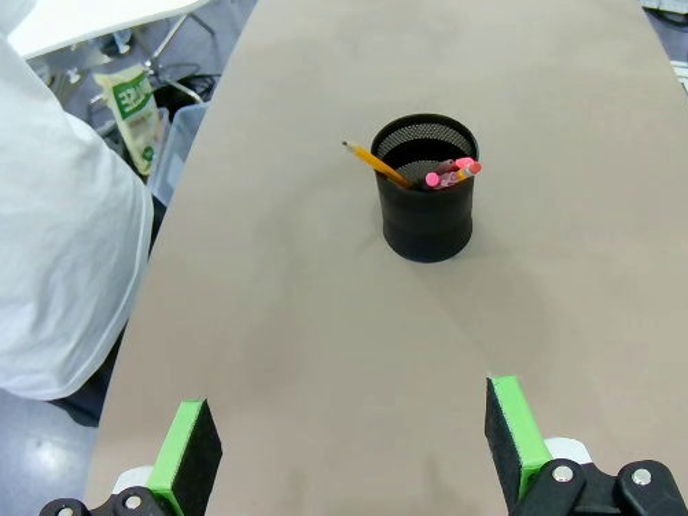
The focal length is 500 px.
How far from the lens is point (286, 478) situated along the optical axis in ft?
1.173

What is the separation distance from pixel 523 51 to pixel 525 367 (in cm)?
40.4

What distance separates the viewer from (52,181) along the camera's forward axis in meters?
0.473

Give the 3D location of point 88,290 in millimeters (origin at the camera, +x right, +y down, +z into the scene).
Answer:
(-298, 37, 529)

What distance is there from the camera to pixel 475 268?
16.61 inches

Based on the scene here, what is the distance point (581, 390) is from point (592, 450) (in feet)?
0.162

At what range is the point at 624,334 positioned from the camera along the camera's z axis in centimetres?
36.6

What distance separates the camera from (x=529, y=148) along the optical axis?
480 millimetres

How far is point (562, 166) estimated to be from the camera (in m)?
0.462

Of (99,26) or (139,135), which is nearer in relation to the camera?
(99,26)

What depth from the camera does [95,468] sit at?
1.256ft

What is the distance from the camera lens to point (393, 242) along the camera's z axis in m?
0.432

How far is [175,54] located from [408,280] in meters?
2.440

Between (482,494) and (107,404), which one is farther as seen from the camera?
(107,404)

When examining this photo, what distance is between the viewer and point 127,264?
59.0cm

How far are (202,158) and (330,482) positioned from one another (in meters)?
0.380

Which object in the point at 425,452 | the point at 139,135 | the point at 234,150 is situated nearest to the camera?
the point at 425,452

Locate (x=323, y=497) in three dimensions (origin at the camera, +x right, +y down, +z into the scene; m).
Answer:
(-0.016, 0.180, 0.345)

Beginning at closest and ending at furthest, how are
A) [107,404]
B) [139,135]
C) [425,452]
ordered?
[425,452], [107,404], [139,135]

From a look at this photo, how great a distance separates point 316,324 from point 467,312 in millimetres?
128

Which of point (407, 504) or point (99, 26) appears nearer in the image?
point (407, 504)

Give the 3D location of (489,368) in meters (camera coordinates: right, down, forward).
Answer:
(0.115, 0.087, 0.375)

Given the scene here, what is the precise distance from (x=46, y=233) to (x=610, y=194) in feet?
1.905
